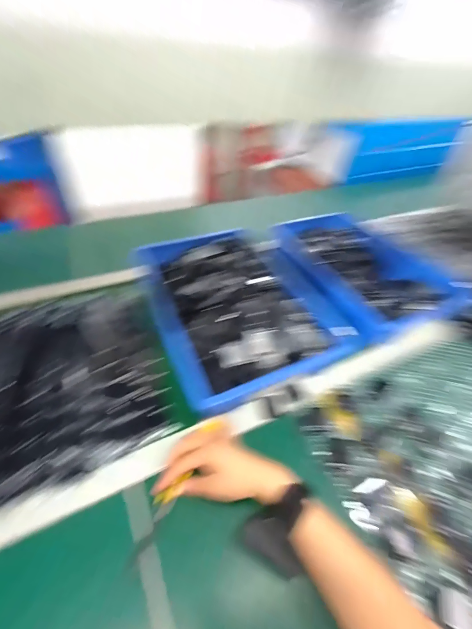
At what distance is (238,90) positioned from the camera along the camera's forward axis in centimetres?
144.0

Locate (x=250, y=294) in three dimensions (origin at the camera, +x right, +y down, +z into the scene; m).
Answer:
(0.026, -0.035, 0.510)

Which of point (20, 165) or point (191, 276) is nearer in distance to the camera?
point (191, 276)

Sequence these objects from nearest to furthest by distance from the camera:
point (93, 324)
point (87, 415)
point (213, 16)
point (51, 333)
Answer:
1. point (87, 415)
2. point (51, 333)
3. point (93, 324)
4. point (213, 16)

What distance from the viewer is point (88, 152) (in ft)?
3.82

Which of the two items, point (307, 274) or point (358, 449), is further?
point (307, 274)

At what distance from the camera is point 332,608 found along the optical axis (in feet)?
0.96

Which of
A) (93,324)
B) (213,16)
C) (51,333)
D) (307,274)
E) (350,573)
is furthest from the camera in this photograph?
(213,16)

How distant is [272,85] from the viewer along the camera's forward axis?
141.6 cm

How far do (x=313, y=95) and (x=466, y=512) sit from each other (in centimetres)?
172.0

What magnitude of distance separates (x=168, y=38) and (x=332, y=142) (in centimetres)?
85.5

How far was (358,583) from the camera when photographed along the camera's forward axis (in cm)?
29.3

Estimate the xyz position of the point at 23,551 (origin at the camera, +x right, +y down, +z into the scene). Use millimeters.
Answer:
(-245, 274, 329)

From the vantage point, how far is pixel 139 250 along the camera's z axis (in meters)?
0.64

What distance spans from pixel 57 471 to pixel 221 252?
1.545ft

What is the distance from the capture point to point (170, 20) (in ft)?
3.92

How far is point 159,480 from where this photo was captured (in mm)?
372

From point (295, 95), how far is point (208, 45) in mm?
460

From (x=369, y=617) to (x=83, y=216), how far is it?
1.45 m

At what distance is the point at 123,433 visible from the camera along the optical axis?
1.359ft

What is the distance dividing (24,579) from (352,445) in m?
0.44

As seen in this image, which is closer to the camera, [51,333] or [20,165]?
[51,333]

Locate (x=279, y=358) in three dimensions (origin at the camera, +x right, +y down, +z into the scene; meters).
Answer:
(0.069, 0.072, 0.459)
